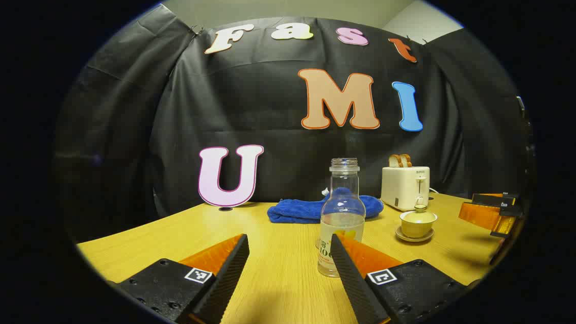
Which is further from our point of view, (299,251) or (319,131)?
(319,131)

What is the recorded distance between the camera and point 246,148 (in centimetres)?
66.7

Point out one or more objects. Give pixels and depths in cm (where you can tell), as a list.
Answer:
- teacup (418,223): 20.9 cm
- wooden table (282,295)
- uncapped clear water bottle (342,217)

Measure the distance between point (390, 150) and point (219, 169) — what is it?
0.754 m

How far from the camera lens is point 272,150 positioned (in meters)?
0.658

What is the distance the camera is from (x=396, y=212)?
1.392 ft

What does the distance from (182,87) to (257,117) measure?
1.603ft

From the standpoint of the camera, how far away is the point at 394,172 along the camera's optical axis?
0.480 m

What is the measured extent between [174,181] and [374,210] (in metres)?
0.813

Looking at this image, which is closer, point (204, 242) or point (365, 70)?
point (204, 242)

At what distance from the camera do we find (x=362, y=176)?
645 mm

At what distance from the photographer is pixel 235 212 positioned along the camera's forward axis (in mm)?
520

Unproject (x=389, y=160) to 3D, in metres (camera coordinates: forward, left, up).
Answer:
(0.575, -0.411, 0.010)

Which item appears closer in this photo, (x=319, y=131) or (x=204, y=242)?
(x=204, y=242)

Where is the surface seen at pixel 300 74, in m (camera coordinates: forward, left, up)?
(0.620, -0.051, 0.434)

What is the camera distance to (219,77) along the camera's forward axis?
25.29 inches

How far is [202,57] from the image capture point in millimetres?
638

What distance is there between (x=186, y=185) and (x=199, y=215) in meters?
0.249
